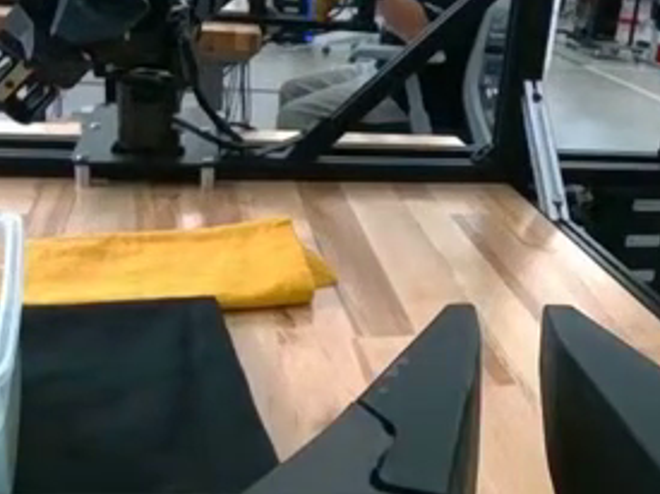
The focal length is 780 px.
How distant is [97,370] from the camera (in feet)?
1.43

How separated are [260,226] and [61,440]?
0.872ft

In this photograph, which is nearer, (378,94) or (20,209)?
(20,209)

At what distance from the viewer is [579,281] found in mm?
586

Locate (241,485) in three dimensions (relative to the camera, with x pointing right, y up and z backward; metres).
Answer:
(-0.036, -0.101, -0.345)

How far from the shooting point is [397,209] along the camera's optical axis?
2.338ft

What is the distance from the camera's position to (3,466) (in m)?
0.31

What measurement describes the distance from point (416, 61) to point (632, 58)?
489.6 cm

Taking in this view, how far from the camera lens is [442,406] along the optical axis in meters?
0.07

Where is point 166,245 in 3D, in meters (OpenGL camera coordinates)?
(-0.115, 0.002, -0.589)

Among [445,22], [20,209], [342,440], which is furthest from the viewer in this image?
[445,22]

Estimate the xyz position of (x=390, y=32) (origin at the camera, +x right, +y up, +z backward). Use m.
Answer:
(0.162, 0.568, -2.035)

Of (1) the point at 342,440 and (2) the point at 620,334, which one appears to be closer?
(1) the point at 342,440

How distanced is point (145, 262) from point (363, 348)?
17.5 centimetres

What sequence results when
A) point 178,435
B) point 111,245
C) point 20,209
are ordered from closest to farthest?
point 178,435 → point 111,245 → point 20,209

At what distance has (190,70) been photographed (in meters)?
0.72

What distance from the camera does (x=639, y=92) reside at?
433.6 cm

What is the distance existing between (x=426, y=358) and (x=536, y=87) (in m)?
0.72

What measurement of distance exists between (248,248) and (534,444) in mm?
268

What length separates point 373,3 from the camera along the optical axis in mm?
1881

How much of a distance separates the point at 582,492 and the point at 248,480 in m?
0.28

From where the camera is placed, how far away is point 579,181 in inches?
32.11

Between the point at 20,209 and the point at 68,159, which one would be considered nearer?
the point at 20,209
